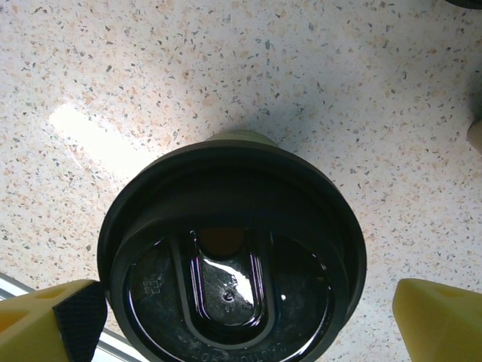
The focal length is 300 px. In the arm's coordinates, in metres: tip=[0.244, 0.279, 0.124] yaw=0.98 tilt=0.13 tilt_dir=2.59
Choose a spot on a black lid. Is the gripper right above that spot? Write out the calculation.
Black lid: at (231, 256)
Spot straight below the gripper: (246, 293)
Error right in the image ≈ -0.004 m
Error up in the image ≈ 0.015 m
Image right, in the arm's axes = (cos(yaw), sin(yaw)) = (cos(0.98), sin(0.98)) = (0.557, 0.830)
Image up, in the arm's axes = (-sin(yaw), cos(yaw)) = (-0.830, 0.557)
Move = error right · image right + error up · image up = -0.004 · (0.557, 0.830) + 0.015 · (-0.830, 0.557) = (-0.015, 0.005) m
Goal = tip + move = (0.244, 0.279) + (-0.015, 0.005) = (0.229, 0.284) m
Distance to move = √((-0.015)² + 0.005²) = 0.016 m
Lined up (within 0.02 m)? 0.016 < 0.02, so yes
